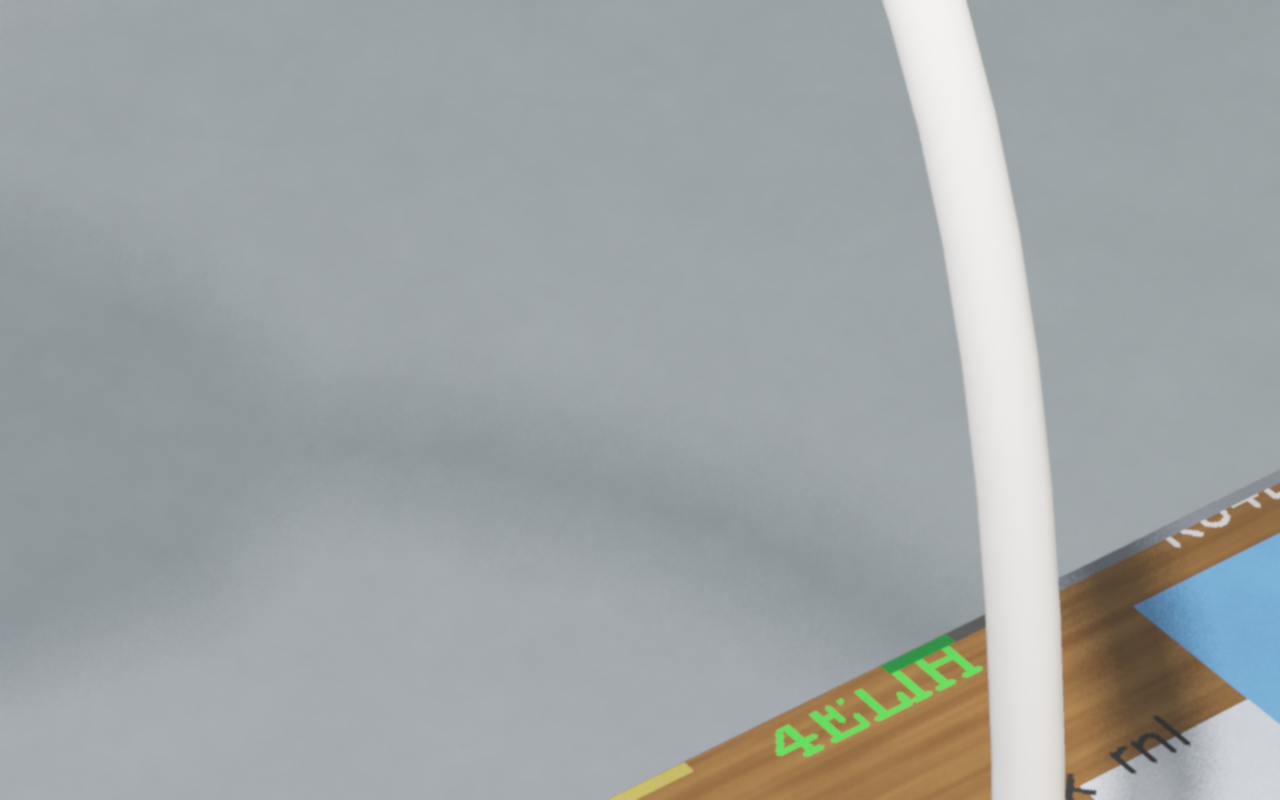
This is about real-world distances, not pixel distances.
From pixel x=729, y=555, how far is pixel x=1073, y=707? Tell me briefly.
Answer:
About 3.2 feet.
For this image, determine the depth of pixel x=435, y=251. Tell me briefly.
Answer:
It's roughly 7.0 feet from the lens.
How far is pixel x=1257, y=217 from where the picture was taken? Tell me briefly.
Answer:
Roughly 7.1 feet.
